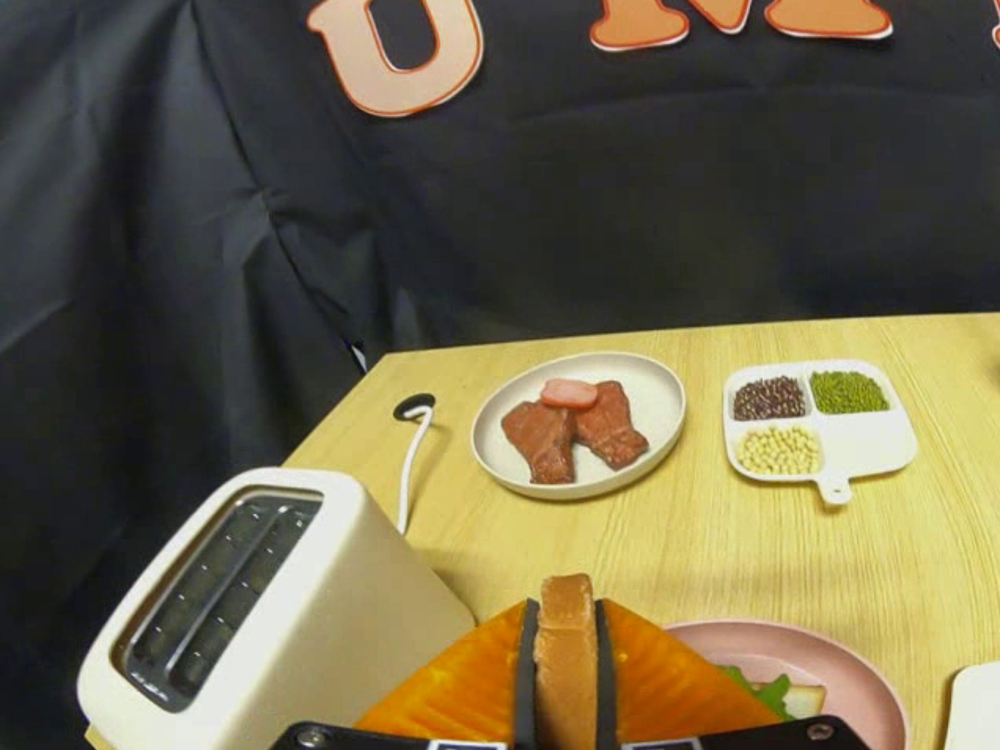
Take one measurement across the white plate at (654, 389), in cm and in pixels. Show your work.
Actual size ≈ 19.2 cm
Edges: (474, 426), (681, 426)
Size in the image = 681 - 474 = 207 px
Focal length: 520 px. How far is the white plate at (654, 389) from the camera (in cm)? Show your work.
Distance from the camera = focal length · actual size / size in the image = 520 · 19.2 / 207 = 48.2 cm
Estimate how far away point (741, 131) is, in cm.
50.5
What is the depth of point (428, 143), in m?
0.65
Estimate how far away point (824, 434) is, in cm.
36.9
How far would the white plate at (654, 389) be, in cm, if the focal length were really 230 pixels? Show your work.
Distance from the camera = focal length · actual size / size in the image = 230 · 19.2 / 207 = 21.3 cm
